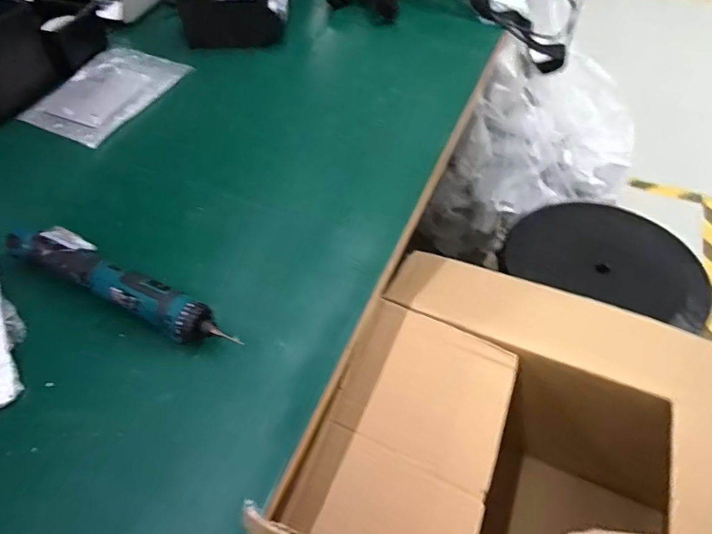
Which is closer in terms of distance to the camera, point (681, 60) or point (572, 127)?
point (572, 127)

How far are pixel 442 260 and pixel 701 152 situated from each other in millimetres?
2169

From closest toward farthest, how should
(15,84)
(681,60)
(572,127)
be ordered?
(15,84) < (572,127) < (681,60)

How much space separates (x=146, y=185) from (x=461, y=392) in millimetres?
439

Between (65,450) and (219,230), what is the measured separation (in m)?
0.267

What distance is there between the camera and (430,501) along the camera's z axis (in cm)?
49.5

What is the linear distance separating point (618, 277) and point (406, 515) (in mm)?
575

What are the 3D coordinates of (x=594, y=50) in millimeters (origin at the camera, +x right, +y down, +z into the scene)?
(1083, -1002, 2428)

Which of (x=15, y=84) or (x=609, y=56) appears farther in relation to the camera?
(x=609, y=56)

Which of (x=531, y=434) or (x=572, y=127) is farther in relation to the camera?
(x=572, y=127)

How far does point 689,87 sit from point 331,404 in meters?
2.486

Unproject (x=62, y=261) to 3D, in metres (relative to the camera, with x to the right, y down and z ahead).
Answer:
(-0.295, -0.006, 0.451)

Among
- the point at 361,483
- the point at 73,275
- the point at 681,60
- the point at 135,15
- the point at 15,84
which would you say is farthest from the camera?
the point at 681,60

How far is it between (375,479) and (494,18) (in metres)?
0.716

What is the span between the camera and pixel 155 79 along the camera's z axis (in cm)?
69.5

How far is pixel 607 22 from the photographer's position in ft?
7.848

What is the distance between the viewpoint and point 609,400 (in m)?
0.675

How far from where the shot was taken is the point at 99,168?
0.583m

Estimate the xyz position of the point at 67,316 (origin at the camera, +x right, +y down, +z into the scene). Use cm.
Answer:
(-28.0, 4.9, 43.6)

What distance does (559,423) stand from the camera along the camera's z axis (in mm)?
717

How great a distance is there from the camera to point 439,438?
534mm

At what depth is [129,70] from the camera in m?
0.697

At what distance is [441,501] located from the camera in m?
0.496
